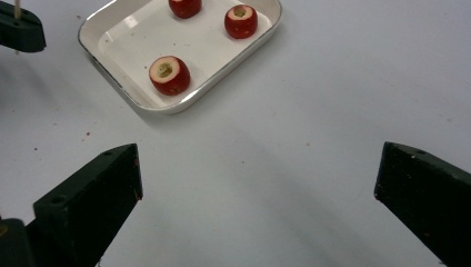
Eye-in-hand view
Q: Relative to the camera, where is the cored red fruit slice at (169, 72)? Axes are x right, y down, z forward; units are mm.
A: (-52, -47, 189)
